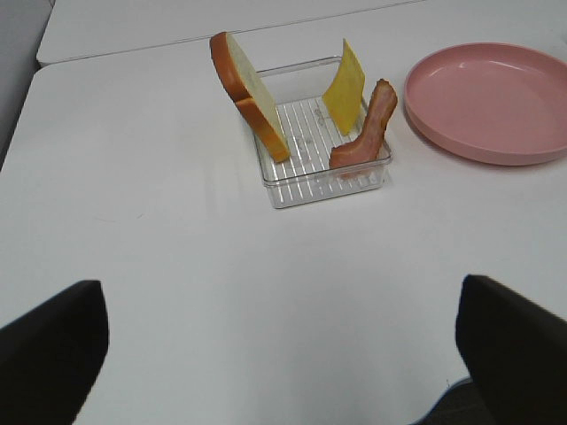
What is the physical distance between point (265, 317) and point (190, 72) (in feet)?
1.315

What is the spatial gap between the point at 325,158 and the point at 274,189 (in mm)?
86

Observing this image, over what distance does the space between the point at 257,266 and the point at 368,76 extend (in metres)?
0.326

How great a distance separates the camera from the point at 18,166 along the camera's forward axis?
537 mm

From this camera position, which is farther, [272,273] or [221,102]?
[221,102]

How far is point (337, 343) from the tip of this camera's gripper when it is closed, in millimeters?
266

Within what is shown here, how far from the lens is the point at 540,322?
0.299ft

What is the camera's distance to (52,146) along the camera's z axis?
556 millimetres

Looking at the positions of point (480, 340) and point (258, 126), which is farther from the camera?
point (258, 126)

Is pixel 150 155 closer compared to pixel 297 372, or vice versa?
pixel 297 372

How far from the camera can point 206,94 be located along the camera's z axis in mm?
602

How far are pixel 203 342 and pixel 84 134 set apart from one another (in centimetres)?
33.6

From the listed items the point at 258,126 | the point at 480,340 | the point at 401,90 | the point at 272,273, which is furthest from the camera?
the point at 401,90

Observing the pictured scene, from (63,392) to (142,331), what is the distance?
0.307 metres

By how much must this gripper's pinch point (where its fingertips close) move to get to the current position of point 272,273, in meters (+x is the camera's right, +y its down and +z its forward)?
(-0.009, 0.044, 0.293)

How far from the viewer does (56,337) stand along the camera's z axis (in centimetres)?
9.5

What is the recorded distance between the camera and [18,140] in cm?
56.9

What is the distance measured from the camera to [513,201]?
445 mm

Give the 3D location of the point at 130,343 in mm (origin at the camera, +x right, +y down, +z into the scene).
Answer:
(-130, 130, 380)

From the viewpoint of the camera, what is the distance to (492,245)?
0.414 meters

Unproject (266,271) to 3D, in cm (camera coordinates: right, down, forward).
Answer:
(-1.5, 7.5, 41.5)

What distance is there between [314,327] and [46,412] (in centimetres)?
30.3

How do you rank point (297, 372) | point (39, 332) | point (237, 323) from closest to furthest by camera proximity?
point (39, 332), point (297, 372), point (237, 323)

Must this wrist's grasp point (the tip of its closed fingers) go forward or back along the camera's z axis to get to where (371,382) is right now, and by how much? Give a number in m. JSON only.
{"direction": "forward", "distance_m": 0.223}

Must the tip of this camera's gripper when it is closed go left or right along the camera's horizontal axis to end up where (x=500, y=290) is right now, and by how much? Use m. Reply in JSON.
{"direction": "right", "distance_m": 0.053}

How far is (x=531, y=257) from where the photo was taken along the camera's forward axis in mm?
403

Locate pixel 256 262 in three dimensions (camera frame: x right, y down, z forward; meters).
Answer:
(-0.025, 0.067, 0.423)
